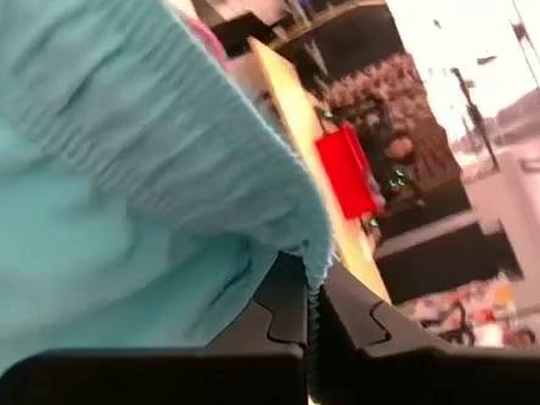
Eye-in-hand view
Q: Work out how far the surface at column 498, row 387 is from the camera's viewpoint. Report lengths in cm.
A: 3.5
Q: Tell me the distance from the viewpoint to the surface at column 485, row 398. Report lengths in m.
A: 0.035
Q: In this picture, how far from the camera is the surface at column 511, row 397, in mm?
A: 35
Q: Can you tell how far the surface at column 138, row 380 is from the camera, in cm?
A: 3.5
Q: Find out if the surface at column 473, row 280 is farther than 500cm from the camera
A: no
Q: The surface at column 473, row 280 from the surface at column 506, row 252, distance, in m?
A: 0.393
